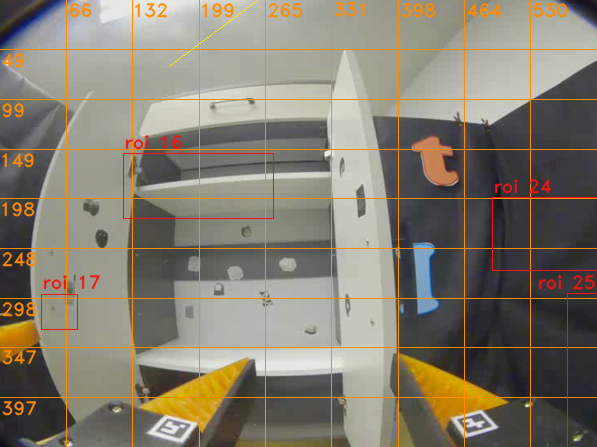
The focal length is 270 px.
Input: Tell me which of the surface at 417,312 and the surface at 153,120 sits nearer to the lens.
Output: The surface at 153,120.
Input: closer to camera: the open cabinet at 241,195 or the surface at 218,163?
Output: The open cabinet at 241,195.
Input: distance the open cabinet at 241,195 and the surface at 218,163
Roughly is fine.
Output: 23 centimeters.
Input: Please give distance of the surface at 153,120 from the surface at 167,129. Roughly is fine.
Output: 7 centimeters.
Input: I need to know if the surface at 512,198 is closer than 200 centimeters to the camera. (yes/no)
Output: Yes.
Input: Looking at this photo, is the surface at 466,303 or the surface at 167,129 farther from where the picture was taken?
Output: The surface at 466,303.
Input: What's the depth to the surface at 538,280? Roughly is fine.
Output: 67 centimeters.
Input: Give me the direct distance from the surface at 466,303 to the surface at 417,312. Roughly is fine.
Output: 22 centimeters.
